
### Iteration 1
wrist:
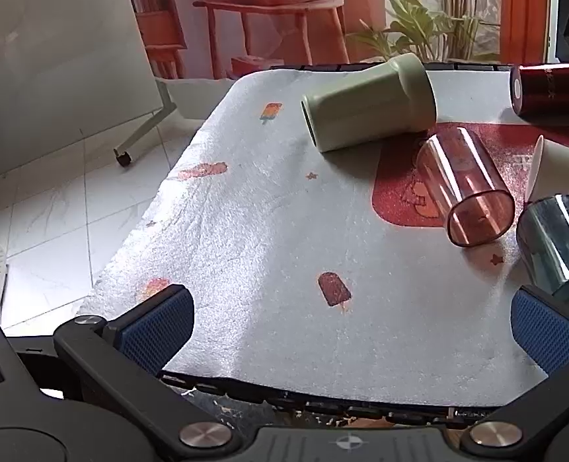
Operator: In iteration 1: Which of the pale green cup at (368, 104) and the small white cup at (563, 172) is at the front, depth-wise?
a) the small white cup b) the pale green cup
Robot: a
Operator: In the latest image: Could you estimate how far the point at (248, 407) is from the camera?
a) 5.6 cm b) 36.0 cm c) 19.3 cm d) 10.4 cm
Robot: b

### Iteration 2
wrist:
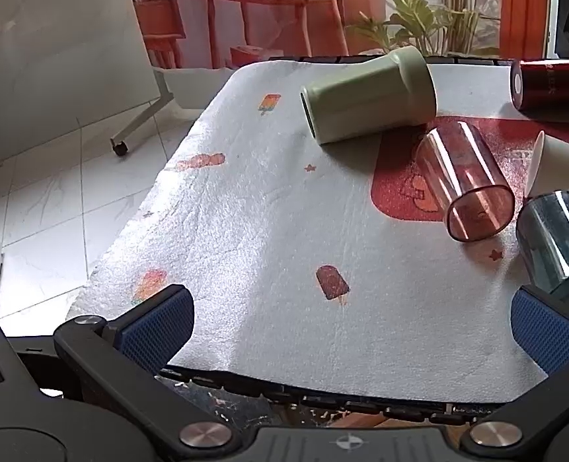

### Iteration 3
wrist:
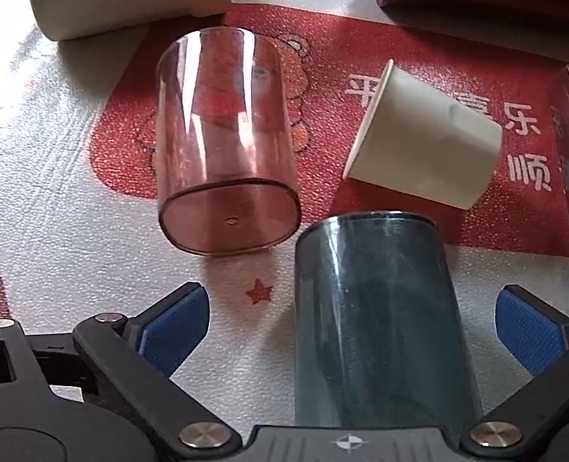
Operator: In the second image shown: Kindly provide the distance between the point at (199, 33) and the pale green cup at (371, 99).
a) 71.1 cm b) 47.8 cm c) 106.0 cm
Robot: c
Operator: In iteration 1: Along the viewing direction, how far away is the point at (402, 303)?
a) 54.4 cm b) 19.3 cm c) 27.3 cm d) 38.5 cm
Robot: d
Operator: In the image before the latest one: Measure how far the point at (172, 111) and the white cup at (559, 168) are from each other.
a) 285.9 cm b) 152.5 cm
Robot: b
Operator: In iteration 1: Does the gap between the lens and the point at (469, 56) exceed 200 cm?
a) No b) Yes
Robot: a
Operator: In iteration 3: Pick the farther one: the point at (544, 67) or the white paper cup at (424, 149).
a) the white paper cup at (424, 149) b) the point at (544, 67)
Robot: b
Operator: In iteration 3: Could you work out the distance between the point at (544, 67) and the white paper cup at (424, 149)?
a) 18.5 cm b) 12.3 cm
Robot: a
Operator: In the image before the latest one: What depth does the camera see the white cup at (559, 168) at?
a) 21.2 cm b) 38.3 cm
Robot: b
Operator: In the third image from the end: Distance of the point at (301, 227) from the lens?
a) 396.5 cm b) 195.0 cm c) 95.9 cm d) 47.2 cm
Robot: d
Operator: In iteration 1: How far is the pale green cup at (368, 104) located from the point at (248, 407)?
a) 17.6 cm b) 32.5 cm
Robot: b
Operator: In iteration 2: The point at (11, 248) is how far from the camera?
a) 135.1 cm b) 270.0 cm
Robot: a
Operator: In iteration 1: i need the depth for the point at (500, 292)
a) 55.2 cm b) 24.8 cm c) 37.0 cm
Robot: c
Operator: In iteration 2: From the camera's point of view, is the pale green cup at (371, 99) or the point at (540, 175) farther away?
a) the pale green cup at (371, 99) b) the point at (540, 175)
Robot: a
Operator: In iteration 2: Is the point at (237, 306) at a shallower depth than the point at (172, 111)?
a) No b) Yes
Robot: b
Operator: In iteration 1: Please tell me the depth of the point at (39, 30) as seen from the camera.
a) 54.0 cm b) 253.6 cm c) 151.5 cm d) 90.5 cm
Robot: c
